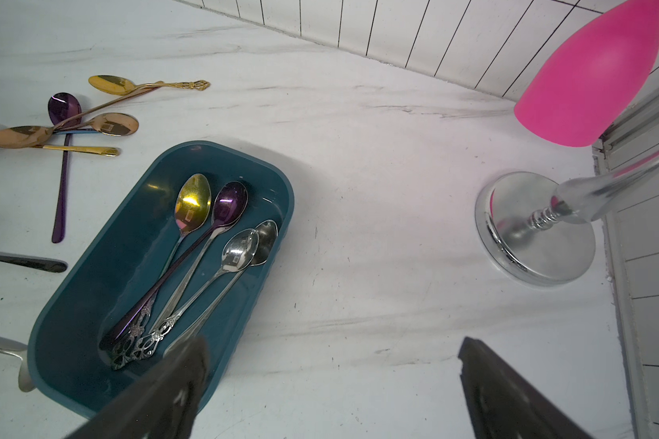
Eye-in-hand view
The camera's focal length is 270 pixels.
| the handle @ (94, 149) left-right offset from the gripper axis | left: 329 millimetres |
| TCP approach distance the handle @ (94, 149) | 290 millimetres |
| the silver spoon @ (265, 229) horizontal offset from tool tip | left: 81 millimetres |
| the purple spoon @ (231, 201) z distance from camera | 320 millimetres |
| TCP to the silver spoon @ (265, 229) along tool axis | 205 millimetres |
